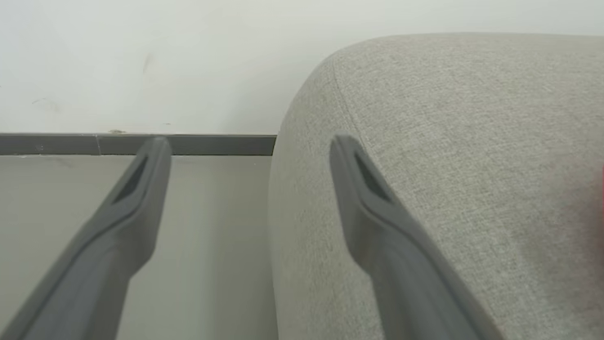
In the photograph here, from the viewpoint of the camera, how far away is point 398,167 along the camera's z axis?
26.0 cm

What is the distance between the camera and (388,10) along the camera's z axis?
646 mm

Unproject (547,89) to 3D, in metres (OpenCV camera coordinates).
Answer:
(0.164, -0.055, 0.303)

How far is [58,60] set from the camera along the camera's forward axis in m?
0.602

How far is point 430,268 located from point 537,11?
737mm

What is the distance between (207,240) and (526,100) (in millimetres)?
476

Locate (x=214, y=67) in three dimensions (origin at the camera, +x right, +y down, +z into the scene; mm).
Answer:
(-145, -172, 660)

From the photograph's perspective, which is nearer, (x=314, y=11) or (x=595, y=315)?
(x=595, y=315)

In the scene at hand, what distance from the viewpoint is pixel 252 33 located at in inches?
24.87

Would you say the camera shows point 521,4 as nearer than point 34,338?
No

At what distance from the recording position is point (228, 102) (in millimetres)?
711

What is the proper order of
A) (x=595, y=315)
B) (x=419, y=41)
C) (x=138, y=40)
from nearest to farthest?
(x=595, y=315) < (x=419, y=41) < (x=138, y=40)

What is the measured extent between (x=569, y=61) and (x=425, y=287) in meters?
0.339

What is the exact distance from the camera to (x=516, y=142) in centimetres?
25.7

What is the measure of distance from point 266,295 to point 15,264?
374 mm

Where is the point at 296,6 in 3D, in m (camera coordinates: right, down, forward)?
(-0.010, -0.247, 0.617)

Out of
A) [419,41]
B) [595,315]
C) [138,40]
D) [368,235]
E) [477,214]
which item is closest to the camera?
[368,235]

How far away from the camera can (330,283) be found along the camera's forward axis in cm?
26.1

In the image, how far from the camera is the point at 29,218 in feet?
1.960

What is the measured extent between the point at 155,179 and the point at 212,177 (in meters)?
0.658

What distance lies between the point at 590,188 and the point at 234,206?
1.759ft

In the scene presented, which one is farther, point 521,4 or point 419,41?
point 521,4

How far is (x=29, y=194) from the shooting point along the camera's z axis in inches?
24.91
